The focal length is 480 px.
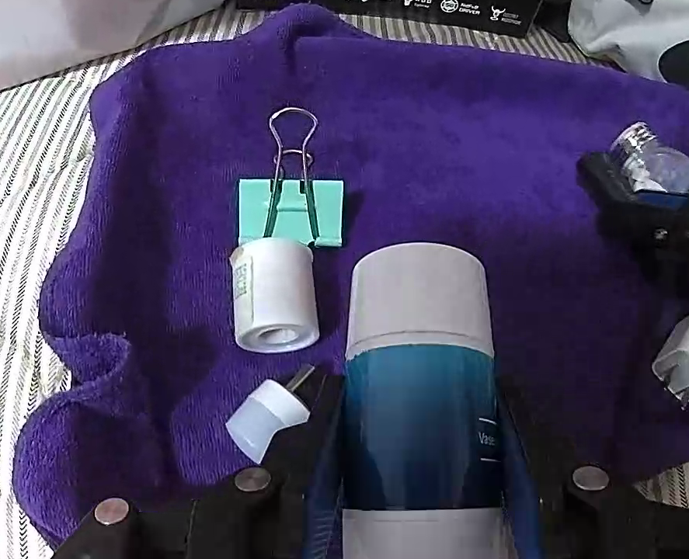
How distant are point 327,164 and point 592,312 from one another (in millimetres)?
137

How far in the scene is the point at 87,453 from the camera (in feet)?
0.39

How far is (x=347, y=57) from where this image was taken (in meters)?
0.21

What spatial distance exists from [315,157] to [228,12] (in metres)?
0.15

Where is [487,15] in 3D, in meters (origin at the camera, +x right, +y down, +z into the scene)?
(0.094, -0.186, 0.285)

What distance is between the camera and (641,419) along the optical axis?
0.541 ft

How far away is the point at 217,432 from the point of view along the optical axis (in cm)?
15.3

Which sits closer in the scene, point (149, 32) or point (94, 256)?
point (94, 256)

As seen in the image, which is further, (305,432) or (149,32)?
(149,32)

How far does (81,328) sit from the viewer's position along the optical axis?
0.435 feet

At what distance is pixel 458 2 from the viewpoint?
0.28 metres

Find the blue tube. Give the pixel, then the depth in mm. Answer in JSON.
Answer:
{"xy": [418, 412], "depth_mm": 94}

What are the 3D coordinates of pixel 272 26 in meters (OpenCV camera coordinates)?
(-0.039, -0.121, 0.206)

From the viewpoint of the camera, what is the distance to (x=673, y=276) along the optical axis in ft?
0.61

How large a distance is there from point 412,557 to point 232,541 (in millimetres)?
37

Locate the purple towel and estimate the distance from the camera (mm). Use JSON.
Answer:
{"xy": [466, 133], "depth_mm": 232}

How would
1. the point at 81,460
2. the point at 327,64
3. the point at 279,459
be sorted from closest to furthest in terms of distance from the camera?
1. the point at 279,459
2. the point at 81,460
3. the point at 327,64

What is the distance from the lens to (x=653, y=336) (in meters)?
0.18

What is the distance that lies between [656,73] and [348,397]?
30.1cm
